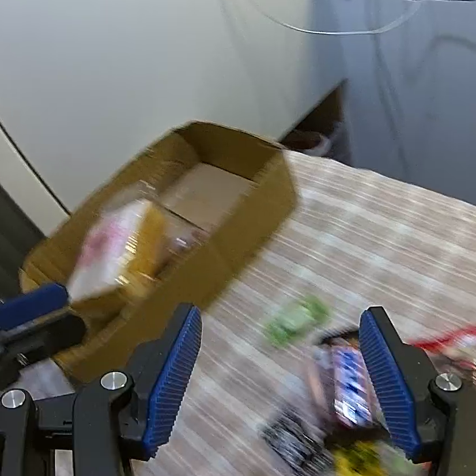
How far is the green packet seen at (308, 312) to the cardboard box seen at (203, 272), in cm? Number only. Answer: 8.6
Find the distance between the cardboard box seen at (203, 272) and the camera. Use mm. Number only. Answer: 268
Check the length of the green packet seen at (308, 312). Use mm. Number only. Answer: 49
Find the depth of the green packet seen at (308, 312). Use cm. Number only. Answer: 25.8
